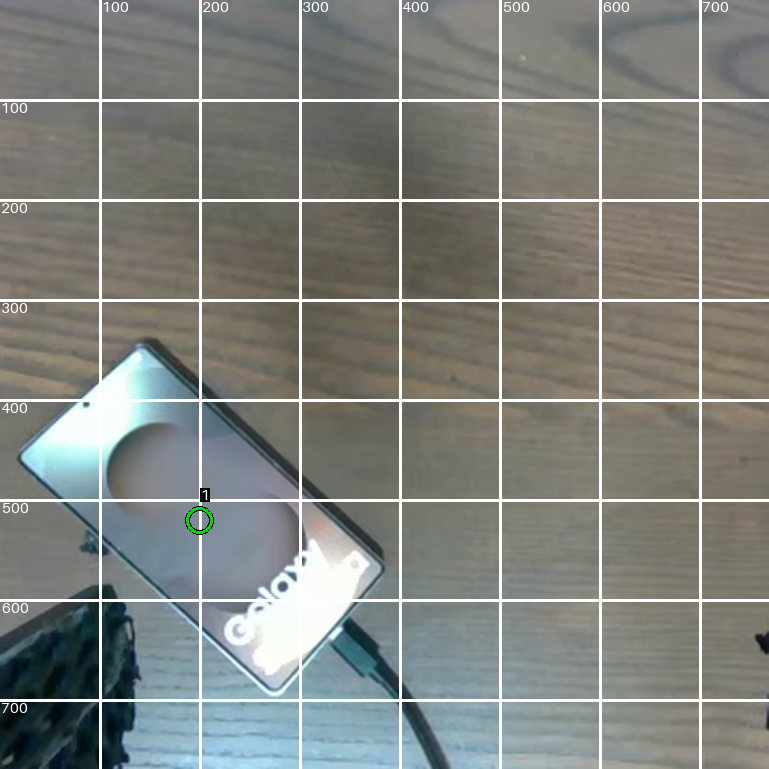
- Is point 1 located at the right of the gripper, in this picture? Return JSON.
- {"value": false}
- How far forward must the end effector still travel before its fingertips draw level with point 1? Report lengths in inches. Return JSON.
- {"value_in": 7.7}
